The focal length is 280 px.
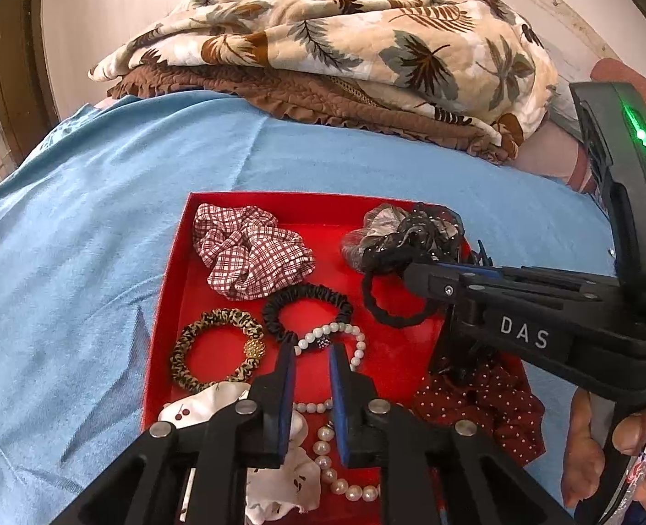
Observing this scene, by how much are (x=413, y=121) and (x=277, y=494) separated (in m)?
0.505

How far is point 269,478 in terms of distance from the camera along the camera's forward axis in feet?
0.279

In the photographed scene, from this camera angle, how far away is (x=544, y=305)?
6.9cm

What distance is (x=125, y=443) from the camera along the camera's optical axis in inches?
4.29

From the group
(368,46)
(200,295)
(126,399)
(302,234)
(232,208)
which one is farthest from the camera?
(368,46)

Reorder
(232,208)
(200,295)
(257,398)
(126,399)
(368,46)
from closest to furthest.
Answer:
(257,398) → (126,399) → (200,295) → (232,208) → (368,46)

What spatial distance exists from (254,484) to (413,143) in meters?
0.495

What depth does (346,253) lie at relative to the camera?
0.217 metres

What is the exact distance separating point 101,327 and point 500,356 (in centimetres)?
28.9

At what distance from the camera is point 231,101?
1.266 ft

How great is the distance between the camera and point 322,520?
0.341 ft

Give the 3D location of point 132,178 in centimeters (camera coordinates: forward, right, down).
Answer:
(26.8, -22.3, -10.3)

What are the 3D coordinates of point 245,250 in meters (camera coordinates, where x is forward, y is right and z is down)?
(0.185, -0.052, -0.008)

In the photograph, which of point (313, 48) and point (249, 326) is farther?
point (313, 48)

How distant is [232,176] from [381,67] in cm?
28.1

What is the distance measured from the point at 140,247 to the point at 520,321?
26.1 centimetres

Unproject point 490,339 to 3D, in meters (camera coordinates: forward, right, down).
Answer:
(0.087, 0.062, 0.027)

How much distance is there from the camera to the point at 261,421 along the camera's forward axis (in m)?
0.072

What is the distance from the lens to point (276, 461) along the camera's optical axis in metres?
0.062

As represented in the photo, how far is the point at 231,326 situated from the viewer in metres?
0.173

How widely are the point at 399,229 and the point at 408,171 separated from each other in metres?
0.200

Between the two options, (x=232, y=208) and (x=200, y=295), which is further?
(x=232, y=208)

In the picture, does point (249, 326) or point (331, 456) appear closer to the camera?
point (331, 456)
